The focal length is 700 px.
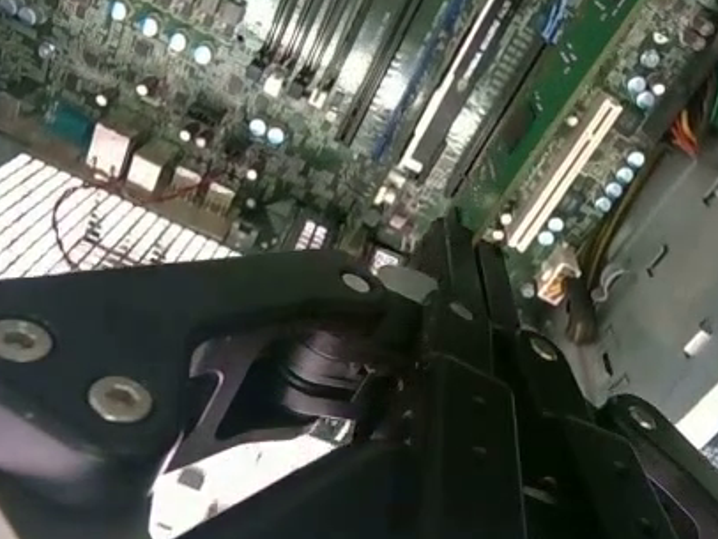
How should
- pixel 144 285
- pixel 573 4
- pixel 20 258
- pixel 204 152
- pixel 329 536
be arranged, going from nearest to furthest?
pixel 329 536 < pixel 144 285 < pixel 20 258 < pixel 573 4 < pixel 204 152

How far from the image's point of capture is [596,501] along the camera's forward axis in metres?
0.08

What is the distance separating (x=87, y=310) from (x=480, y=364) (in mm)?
59

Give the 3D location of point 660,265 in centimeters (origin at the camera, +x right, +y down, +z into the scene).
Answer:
(13.2, -0.2, 29.8)

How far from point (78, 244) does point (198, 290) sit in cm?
23.1

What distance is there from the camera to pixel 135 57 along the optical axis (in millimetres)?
348

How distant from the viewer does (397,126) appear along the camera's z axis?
345 millimetres

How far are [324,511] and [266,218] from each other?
1.015 feet

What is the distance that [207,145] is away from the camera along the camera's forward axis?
0.36 metres

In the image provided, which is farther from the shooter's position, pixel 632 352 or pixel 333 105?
pixel 333 105

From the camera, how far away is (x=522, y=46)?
1.043 feet

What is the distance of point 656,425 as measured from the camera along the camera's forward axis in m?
0.12

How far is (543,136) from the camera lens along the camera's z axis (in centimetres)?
32.8

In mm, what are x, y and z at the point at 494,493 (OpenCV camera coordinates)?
(15, 25, 76)

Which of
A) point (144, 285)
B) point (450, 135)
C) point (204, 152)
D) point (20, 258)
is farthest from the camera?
point (204, 152)

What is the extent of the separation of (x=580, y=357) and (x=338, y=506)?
27.3 cm

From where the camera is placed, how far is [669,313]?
271 millimetres

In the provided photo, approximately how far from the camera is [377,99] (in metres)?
0.34

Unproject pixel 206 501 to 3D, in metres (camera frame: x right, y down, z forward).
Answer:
(-0.111, 0.170, 0.514)

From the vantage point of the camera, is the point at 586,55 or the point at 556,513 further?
the point at 586,55

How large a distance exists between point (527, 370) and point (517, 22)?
0.768ft

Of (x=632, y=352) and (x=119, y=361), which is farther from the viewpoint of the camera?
(x=632, y=352)

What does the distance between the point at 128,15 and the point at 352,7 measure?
105 millimetres
